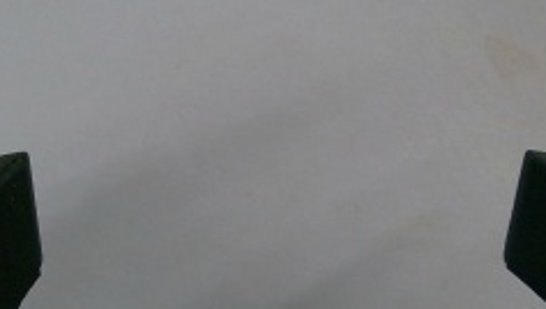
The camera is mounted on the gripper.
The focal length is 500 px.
Range to the surface at [298, 234]? (in centimeters) Answer in JSON. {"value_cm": 14.9}
Range to the surface at [519, 266]? (in centimeters) Answer in JSON. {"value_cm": 9.1}
Range to the surface at [125, 3]? (in centimeters) Answer in JSON. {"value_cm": 18.1}
Range to the surface at [464, 72]? (in centimeters) Answer in JSON. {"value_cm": 19.3}
Range to the surface at [397, 160]? (in centimeters) Answer in JSON. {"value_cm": 16.9}
Range to the surface at [323, 63]? (in centimeters) Answer in JSON. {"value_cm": 18.3}
In this image, is the surface at [148, 28] over 8 cm away from the camera? Answer in JSON. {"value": true}
Please determine how far apart the surface at [148, 28] and the surface at [464, 72] are. (in centimeters) Answer in JSON. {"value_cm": 11.8}
